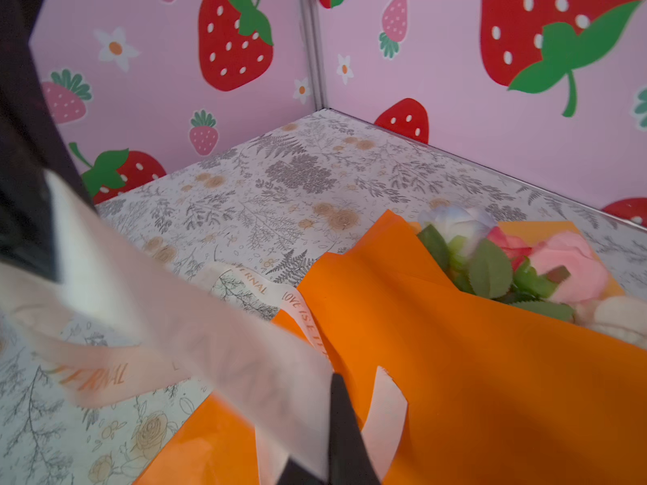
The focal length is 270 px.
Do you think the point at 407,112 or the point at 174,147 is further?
the point at 174,147

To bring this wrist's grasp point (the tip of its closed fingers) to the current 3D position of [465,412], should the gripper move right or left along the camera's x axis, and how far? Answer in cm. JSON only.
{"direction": "right", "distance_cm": 9.3}

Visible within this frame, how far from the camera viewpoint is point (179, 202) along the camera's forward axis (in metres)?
0.49

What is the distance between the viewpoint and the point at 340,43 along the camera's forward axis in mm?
618

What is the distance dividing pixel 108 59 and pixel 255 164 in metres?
0.30

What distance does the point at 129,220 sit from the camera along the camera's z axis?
18.67 inches

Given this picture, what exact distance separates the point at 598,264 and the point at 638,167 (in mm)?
218

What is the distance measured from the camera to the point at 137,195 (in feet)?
1.75

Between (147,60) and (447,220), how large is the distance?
0.60 metres

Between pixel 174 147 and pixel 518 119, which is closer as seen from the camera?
pixel 518 119

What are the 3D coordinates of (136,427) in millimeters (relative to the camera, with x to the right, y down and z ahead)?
(-165, 152, 247)

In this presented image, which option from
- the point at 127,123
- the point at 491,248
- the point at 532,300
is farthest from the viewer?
the point at 127,123

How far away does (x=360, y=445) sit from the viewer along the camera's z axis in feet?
0.21

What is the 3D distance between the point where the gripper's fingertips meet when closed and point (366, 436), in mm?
110

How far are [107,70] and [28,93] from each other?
602 millimetres

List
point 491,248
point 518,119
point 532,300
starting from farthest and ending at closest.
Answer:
1. point 518,119
2. point 491,248
3. point 532,300

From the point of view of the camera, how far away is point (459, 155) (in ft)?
1.64

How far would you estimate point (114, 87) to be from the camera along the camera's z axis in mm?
511

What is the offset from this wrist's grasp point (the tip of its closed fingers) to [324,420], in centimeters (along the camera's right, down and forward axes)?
(0.0, -0.4, -2.3)

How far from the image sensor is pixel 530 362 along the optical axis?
0.601 feet

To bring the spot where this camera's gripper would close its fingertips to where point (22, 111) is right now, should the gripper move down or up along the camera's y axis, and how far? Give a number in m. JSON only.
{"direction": "up", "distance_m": 0.076}

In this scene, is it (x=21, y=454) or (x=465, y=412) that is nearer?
(x=465, y=412)

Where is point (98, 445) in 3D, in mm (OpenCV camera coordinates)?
(-193, 163, 241)

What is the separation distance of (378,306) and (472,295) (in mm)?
87

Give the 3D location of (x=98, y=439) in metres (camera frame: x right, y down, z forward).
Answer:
(-0.196, 0.160, 0.245)

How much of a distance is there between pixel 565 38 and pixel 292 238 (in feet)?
1.36

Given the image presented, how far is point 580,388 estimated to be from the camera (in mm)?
169
